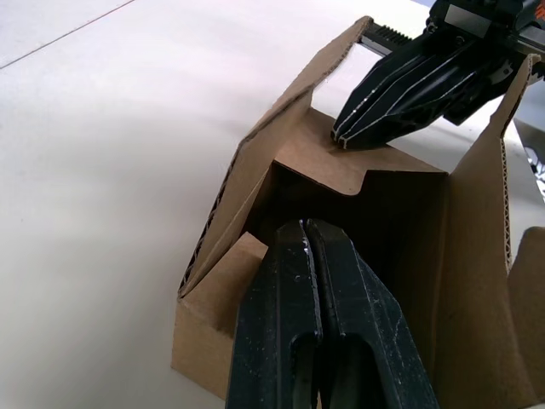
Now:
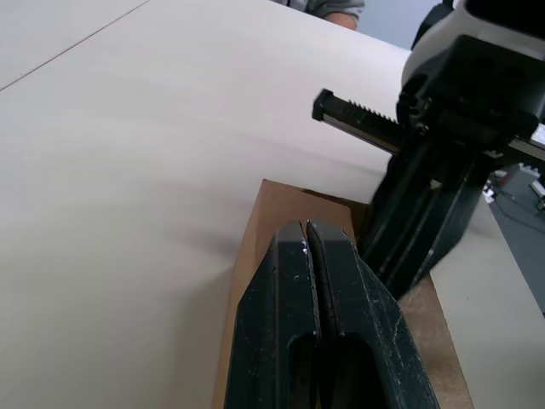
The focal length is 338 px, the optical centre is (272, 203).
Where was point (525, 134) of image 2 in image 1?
moved
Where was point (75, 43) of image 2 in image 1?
out of view
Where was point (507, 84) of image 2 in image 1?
out of view
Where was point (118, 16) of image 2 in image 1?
out of view
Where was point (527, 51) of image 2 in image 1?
out of view
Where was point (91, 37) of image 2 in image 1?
out of view
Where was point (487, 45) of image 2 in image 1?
out of view
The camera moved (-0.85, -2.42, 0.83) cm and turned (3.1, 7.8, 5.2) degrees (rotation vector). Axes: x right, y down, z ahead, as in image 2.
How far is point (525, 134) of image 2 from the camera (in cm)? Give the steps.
Match in image 1: it moved, so can't triangulate
Depth: about 11.1 cm
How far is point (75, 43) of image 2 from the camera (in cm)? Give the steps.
Match in image 1: out of view, so can't triangulate
Depth: about 26.3 cm
